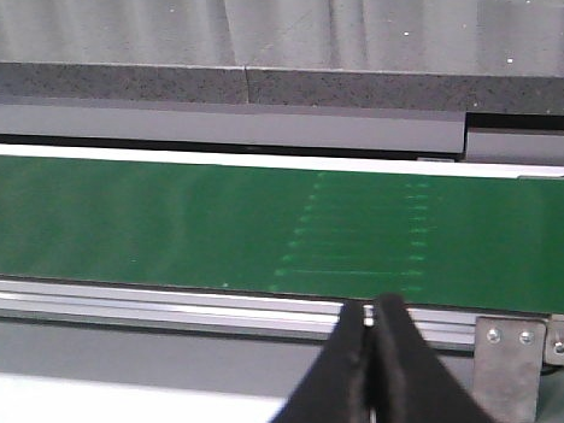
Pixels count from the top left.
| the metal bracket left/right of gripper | Right |
